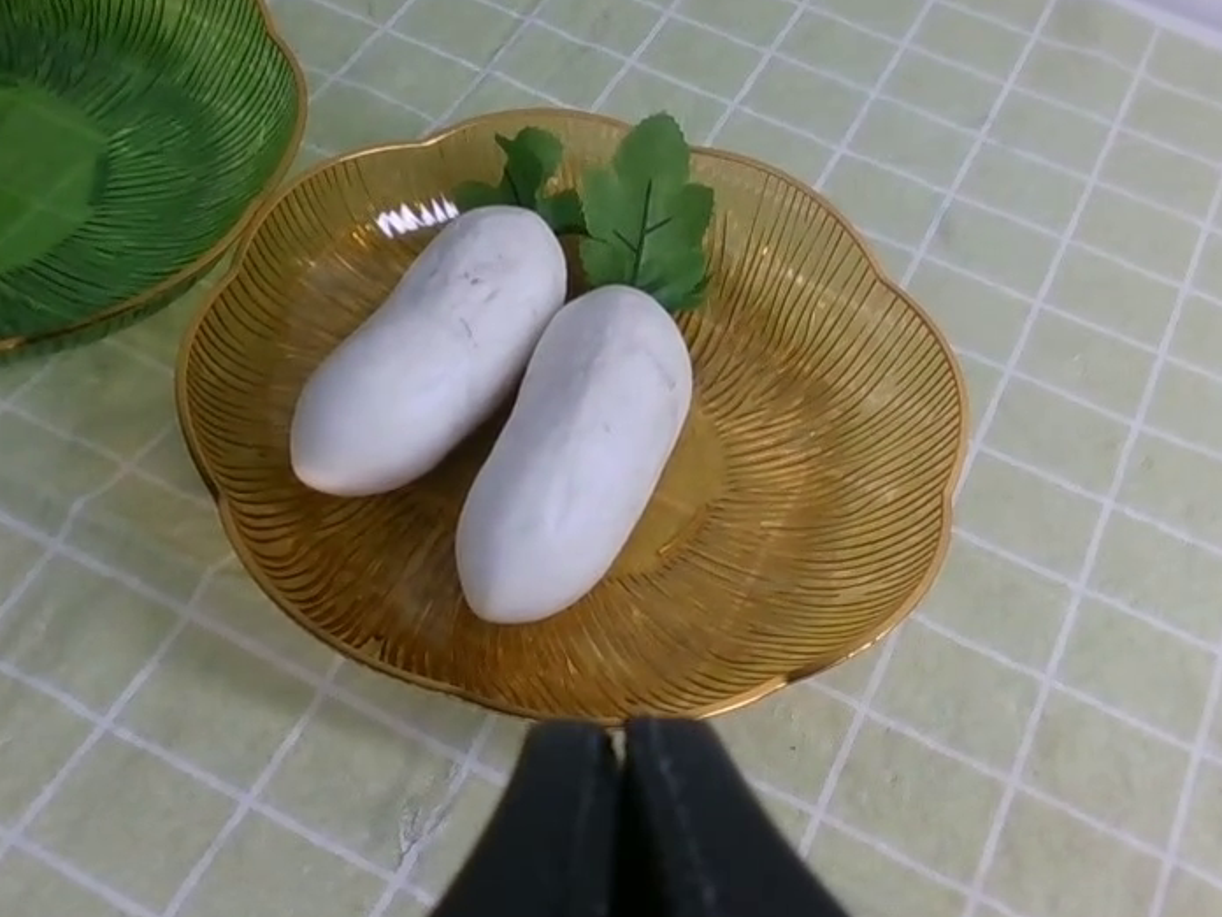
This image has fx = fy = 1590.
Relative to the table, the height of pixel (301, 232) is three centimetres.
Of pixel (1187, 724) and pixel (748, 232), pixel (1187, 724) is lower.
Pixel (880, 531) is two centimetres above the table.
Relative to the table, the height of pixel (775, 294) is two centimetres.
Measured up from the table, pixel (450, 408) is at four centimetres.
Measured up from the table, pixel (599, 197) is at four centimetres.
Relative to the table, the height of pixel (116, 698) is zero centimetres.
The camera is forty-two centimetres above the table.
